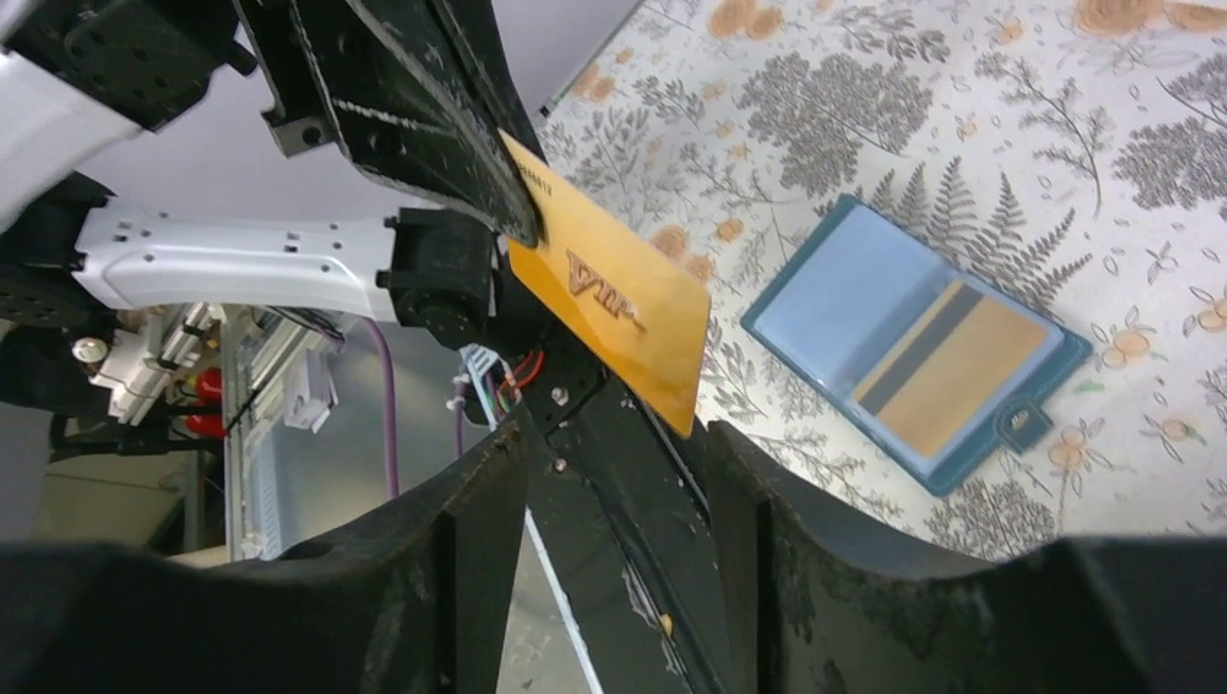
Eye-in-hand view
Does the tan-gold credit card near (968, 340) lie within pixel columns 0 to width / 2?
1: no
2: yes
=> 1: no
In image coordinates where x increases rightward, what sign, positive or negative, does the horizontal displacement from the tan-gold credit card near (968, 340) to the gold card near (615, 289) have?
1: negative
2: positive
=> 1: negative
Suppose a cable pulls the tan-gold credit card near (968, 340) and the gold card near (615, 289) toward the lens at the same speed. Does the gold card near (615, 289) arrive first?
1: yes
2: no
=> 1: yes
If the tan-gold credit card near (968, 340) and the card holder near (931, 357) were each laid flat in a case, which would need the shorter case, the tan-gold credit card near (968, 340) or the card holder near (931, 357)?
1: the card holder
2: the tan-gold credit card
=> 2: the tan-gold credit card
